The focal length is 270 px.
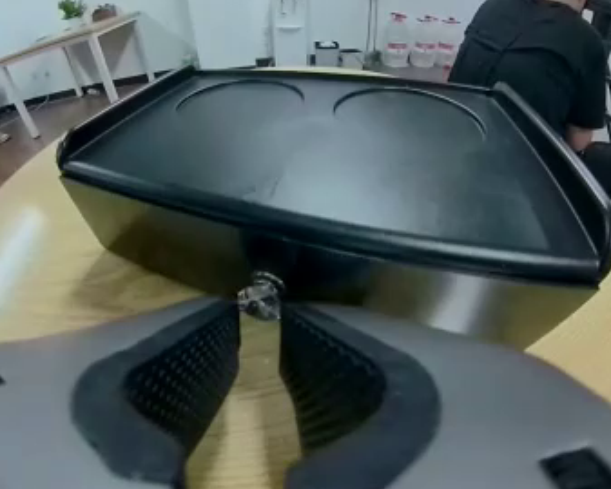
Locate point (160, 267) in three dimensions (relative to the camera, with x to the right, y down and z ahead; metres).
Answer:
(-0.076, 0.015, 0.136)

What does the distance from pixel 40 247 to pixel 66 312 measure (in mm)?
69

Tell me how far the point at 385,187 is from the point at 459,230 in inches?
1.26

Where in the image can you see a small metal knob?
(258, 294)

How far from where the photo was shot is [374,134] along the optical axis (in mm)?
120

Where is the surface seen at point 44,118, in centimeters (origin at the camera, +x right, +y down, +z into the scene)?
(-251.7, -105.5, 171.5)

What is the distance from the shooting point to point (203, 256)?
118 millimetres

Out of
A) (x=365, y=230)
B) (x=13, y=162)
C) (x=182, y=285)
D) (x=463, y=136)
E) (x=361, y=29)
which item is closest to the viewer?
(x=365, y=230)

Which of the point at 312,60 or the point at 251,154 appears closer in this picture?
the point at 251,154

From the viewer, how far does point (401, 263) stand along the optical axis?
9.5 centimetres

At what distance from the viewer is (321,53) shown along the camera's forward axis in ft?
6.324

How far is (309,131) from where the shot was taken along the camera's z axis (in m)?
0.119

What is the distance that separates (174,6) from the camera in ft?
5.308

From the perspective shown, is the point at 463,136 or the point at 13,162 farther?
the point at 13,162

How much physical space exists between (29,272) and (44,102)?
3.604m

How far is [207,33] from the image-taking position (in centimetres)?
177.7

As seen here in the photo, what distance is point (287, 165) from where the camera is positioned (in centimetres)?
10.9

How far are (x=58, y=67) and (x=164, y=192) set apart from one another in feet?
11.274
